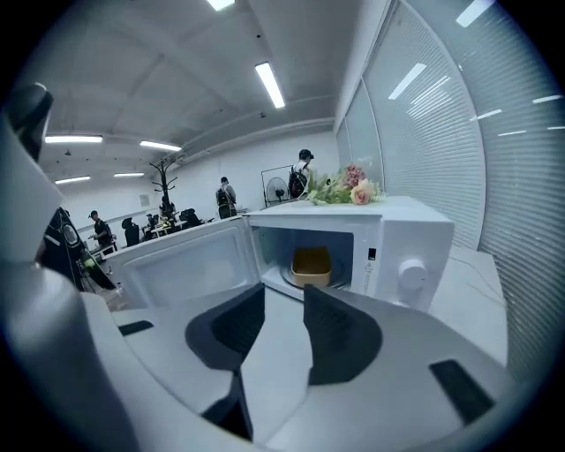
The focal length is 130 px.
> Which lies at a shorter distance from the camera: pixel (x=187, y=185) or the microwave at (x=393, y=231)?
Should be the microwave at (x=393, y=231).
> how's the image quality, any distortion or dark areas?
it's reasonably clear, but there's strong fisheye distortion and the corners are black.
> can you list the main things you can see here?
there's an open white microwave with a yellowish container inside, some flowers on top, gripper jaws, a fan, a coat rack, ceiling lights and a few people in the background.
> camera to pixel (x=248, y=153) distance pls
It's 4.10m away.
> What's the depth of pixel (x=211, y=259) in this frame?
I'd say 0.33m.
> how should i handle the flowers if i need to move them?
lift them gently by the stems and avoid squashing the petals.
> Pixel (x=317, y=116) closer than pixel (x=212, y=140)?
Yes.
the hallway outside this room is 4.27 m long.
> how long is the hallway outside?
4.27 m
